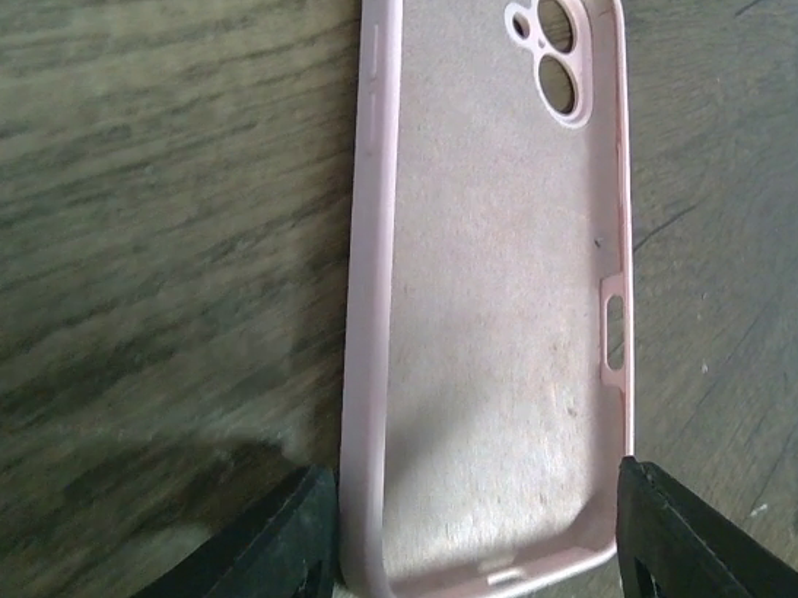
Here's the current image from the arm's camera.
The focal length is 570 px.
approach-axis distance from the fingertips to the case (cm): 2.6
